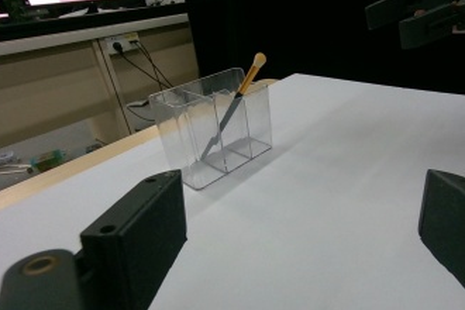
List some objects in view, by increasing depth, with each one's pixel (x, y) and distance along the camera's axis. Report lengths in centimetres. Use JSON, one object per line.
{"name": "clear plastic organizer", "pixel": [199, 138], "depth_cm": 31.9}
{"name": "white power outlet", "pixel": [127, 40], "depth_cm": 152.0}

